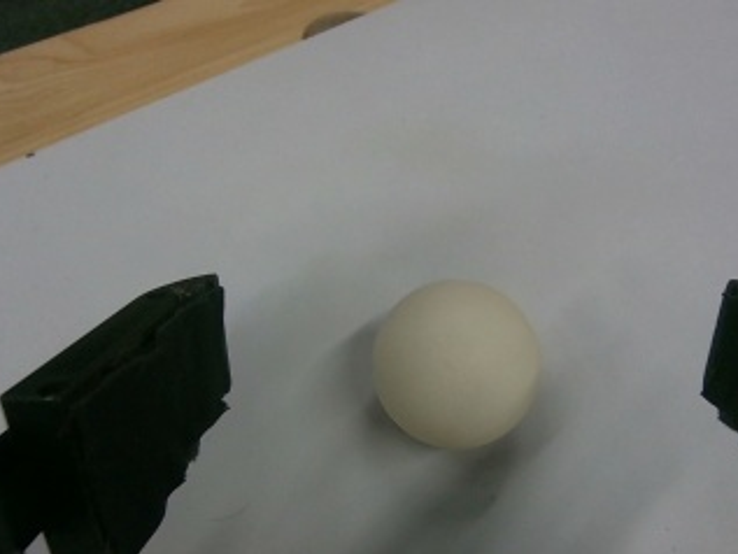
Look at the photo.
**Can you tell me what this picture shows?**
A plain cream-white ball rests on a white surface between two dark gripper jaws, with a strip of light wood in the top left corner.

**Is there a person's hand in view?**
No, there is no hand in view.

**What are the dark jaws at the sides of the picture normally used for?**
They are normally used for gripping and picking things up.

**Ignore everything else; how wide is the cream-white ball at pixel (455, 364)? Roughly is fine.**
38mm

